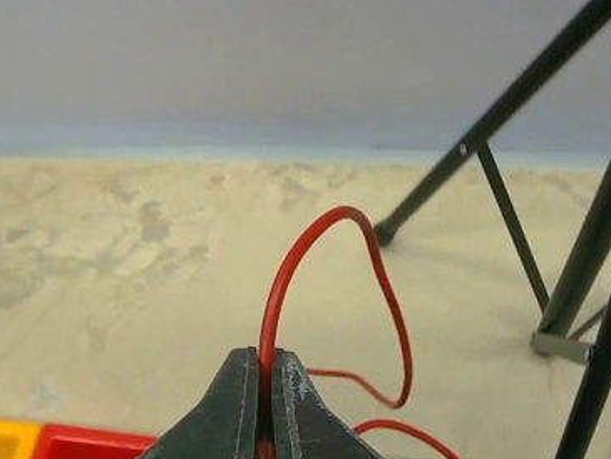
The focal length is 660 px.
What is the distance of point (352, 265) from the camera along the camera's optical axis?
0.52 meters

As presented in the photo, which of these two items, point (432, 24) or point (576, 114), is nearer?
point (432, 24)

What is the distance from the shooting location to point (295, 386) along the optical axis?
11.5cm

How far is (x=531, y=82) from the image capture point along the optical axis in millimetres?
327

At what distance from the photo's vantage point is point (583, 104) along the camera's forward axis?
22.31 inches

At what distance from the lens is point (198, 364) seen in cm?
47.6

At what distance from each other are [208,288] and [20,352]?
0.501ft

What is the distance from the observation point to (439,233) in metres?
0.54

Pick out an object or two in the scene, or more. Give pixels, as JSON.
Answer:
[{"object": "bright red cable", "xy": [344, 210]}]

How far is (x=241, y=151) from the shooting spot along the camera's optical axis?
0.61 meters

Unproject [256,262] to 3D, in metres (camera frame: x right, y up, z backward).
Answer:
(-0.040, -0.027, -0.533)

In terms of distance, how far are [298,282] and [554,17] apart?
0.28m

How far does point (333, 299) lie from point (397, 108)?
19.2 centimetres

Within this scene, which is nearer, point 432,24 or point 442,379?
point 442,379

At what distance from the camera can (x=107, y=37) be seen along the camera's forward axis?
0.57m

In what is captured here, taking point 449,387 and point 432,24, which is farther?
point 432,24

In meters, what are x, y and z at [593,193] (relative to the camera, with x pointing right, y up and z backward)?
(0.237, 0.029, -0.558)

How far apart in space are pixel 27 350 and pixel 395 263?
11.60 inches
